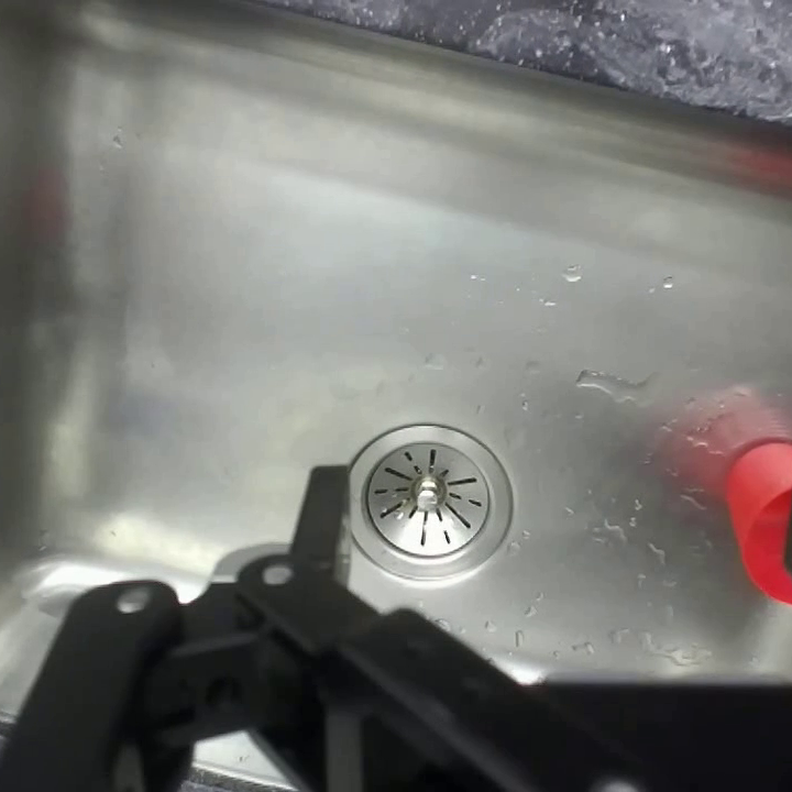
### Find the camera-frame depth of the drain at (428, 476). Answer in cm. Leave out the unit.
52.9

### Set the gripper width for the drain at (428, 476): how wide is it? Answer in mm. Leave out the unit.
98

